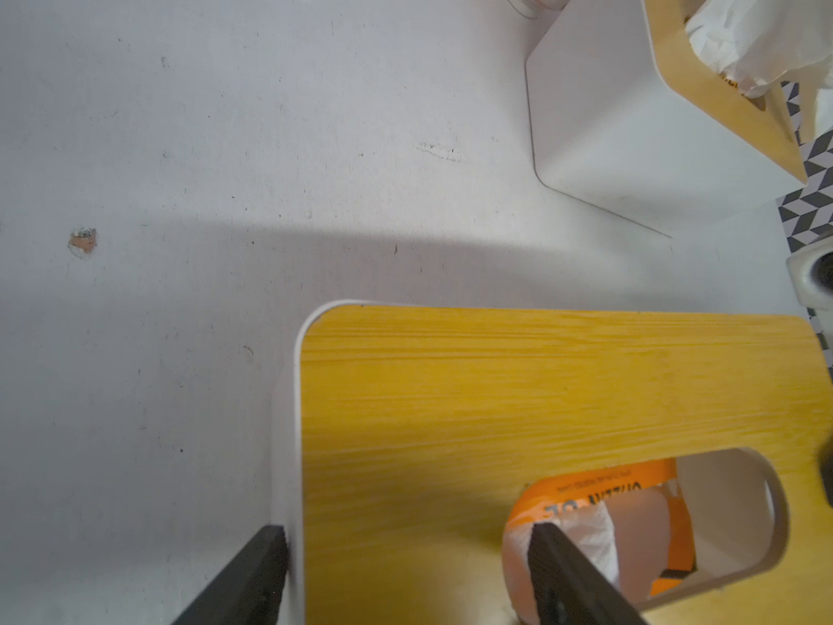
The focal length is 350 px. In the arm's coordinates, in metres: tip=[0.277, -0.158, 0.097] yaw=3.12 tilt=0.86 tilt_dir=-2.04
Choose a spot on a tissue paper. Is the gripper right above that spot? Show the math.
Tissue paper: pixel (762, 42)
Spot straight below the gripper: (393, 534)
Error right in the picture ≈ 0.245 m
Error up in the picture ≈ 0.260 m
Picture right, in the arm's axes = (cos(yaw), sin(yaw)) = (cos(3.12), sin(3.12)) = (-1.000, 0.022)
Picture up, in the arm's axes = (-sin(yaw), cos(yaw)) = (-0.022, -1.000)
Move = error right × picture right + error up × picture up = 0.245 × (-1.000, 0.022) + 0.260 × (-0.022, -1.000) = (-0.251, -0.255) m
Target = tip + move = (0.277, -0.158) + (-0.251, -0.255) = (0.026, -0.413) m
Length of the move = √((-0.251)² + (-0.255)²) = 0.358 m
Lined up (within 0.02 m)? 0.358 ≥ 0.02, so no
